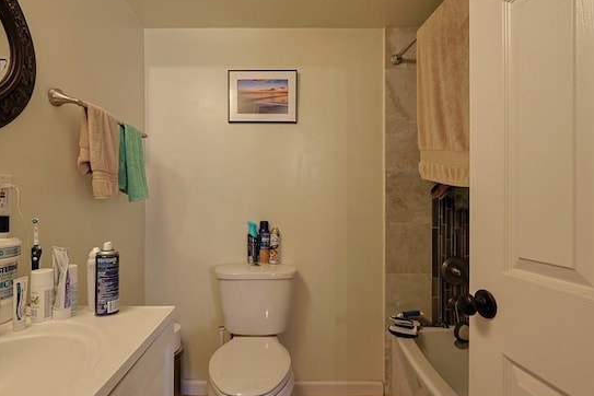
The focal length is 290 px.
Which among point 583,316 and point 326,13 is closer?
point 583,316

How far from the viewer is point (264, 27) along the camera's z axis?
1682 millimetres

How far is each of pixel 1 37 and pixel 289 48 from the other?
1.30m

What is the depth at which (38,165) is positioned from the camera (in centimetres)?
86

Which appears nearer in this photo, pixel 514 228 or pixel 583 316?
pixel 583 316

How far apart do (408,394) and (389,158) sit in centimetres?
122

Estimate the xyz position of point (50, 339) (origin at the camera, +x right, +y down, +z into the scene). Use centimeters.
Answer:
(-55, 32, 61)

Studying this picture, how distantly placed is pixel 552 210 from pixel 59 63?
56.0 inches

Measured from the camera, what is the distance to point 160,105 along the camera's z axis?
1.65 metres

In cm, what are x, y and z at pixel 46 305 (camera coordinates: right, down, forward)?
(-63, 27, 69)

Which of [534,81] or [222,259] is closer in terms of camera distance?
[534,81]

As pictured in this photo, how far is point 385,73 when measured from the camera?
5.67 ft

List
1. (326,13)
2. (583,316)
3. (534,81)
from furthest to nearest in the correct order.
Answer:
(326,13), (534,81), (583,316)

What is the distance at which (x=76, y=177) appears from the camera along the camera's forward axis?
104 cm

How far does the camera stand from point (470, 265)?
0.80m

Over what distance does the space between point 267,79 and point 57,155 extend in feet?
3.67

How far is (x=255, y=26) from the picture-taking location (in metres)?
1.67

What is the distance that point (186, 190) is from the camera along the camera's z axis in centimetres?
166

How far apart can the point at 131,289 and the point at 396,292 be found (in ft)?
4.73

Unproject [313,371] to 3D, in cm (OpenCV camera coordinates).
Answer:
(9, 100, 168)

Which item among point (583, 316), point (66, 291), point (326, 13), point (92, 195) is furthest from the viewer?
point (326, 13)

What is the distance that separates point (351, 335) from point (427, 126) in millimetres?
1203

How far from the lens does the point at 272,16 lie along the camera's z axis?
159 cm
